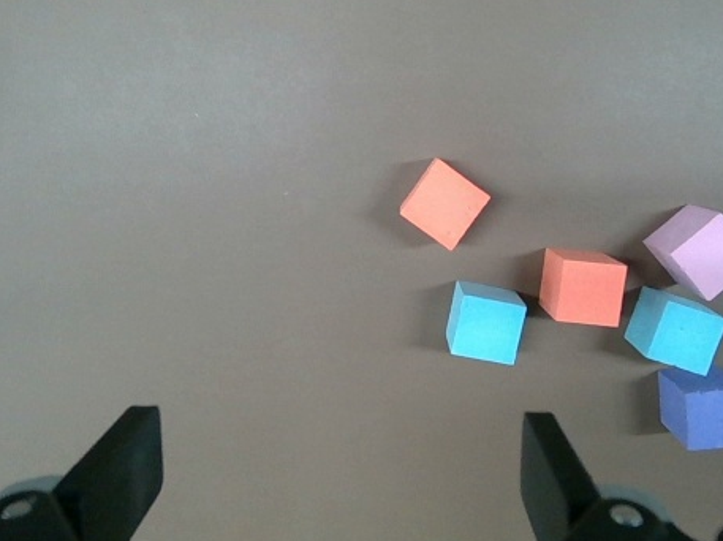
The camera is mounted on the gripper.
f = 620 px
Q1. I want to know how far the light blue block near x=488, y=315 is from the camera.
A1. About 575 millimetres.

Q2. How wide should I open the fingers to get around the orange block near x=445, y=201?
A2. About 61 millimetres.

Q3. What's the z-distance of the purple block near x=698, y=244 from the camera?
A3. About 561 millimetres.

